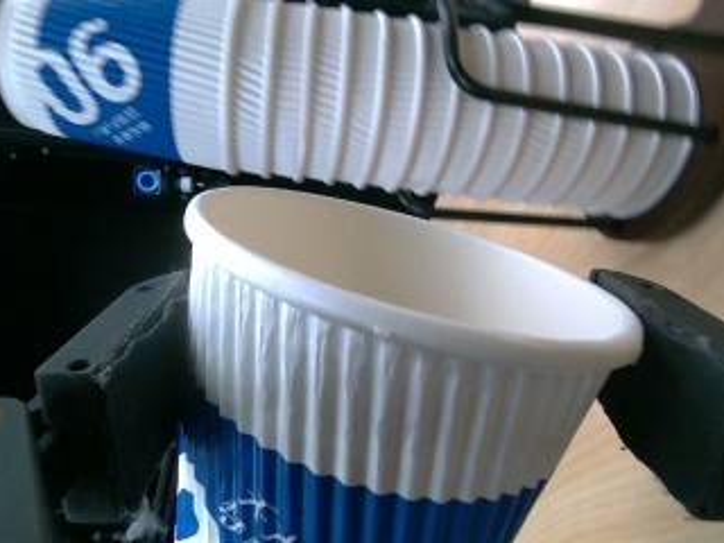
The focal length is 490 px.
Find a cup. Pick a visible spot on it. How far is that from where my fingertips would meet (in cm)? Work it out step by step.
Where the fingertips would meet: pixel (388, 299), depth: about 11.2 cm
Cup: pixel (406, 351), depth: about 5.4 cm
Forward = object depth - fingertip depth = 5.4 - 11.2 = -5.8 cm
Right of the fingertips: about -0.3 cm
Down from the fingertips: about 0.2 cm
Straight-line distance = sqrt(forward^2 + right^2 + down^2) = sqrt((-5.8)^2 + (-0.3)^2 + 0.2^2) = 5.8 cm
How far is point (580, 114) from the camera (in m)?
0.197
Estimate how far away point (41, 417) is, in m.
0.064
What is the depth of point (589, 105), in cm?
19.7
